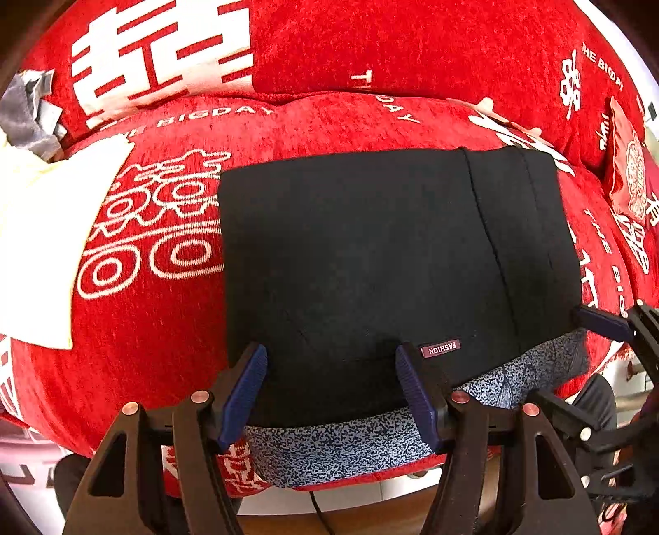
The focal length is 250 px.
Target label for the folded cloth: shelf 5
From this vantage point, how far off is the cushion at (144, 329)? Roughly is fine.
around 0.15m
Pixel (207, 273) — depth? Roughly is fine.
around 0.18m
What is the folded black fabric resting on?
It is resting on a red surface covered in white designs and lettering.
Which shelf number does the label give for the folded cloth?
Shelf 5
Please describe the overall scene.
A folded black piece of fabric lies on a bright red, plush-looking surface decorated with white characters and English words. Pale yellow and grey cloths sit off to the left. Black robotic grippers with blue-tinted fingertips reach in from the bottom and right.
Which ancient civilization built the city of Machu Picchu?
The Inca civilization built Machu Picchu.
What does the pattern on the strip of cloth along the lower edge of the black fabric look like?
It has a dense, speckled pattern in dark and light bluish-grey tones.
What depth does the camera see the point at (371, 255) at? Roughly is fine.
around 0.14m
